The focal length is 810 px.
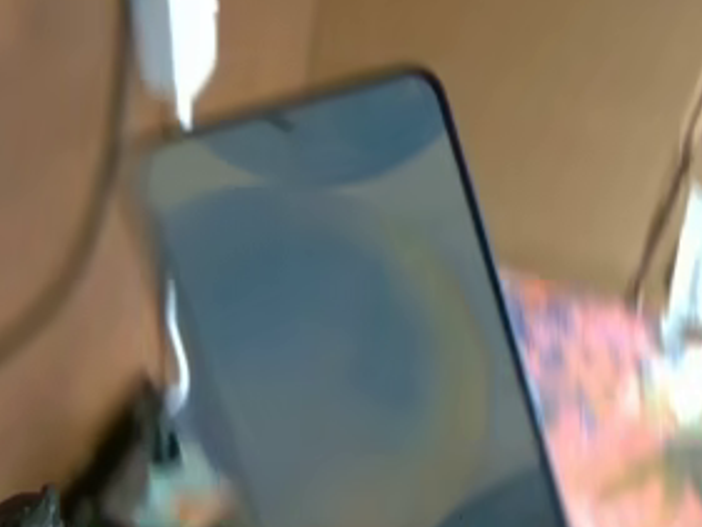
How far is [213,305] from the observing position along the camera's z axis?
19.3cm

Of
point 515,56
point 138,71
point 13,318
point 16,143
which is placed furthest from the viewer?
point 515,56

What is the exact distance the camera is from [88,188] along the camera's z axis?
1.528ft

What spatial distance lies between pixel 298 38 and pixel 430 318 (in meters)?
0.695

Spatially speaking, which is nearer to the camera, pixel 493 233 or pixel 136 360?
pixel 136 360

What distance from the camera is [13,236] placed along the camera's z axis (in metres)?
0.404

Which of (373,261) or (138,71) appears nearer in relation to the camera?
(373,261)

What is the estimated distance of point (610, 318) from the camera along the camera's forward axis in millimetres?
1012

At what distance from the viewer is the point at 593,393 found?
1077 mm

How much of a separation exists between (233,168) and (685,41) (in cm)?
76.3

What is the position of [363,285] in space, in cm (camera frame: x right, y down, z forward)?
(0.4, 0.5, 19.2)

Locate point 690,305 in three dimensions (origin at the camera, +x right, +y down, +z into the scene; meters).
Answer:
(0.429, 0.054, 0.979)

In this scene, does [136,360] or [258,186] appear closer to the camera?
[258,186]

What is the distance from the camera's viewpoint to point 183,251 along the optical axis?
0.192 meters

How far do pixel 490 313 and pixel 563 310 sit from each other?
86.5cm

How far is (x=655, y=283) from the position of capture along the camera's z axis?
0.973 m

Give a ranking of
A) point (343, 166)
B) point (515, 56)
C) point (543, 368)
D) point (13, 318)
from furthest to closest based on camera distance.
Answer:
1. point (543, 368)
2. point (515, 56)
3. point (13, 318)
4. point (343, 166)

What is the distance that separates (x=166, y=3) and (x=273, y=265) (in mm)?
304

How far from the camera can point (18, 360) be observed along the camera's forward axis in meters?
0.443

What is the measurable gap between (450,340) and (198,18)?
0.350 m

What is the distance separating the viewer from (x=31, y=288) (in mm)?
434

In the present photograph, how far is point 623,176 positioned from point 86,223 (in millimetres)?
641

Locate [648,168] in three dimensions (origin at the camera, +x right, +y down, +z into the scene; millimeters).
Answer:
(343, -109, 898)
